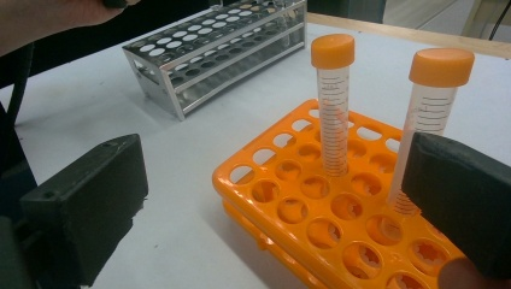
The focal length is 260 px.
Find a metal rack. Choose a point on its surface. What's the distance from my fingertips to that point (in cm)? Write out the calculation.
Where the fingertips would meet: pixel (275, 159), depth: about 11.2 cm
Metal rack: pixel (198, 74), depth: about 31.0 cm
Forward = object depth - fingertip depth = 31.0 - 11.2 = 19.8 cm
Right of the fingertips: about -7.6 cm
Down from the fingertips: about -9.0 cm
Straight-line distance = sqrt(forward^2 + right^2 + down^2) = sqrt(19.8^2 + (-7.6)^2 + (-9.0)^2) = 23.0 cm
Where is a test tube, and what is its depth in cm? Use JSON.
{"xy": [333, 47], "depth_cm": 12.2}
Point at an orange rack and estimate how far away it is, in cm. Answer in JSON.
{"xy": [318, 218], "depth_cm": 14.9}
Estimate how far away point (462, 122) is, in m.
0.258
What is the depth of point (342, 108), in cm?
14.3
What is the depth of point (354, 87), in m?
0.327
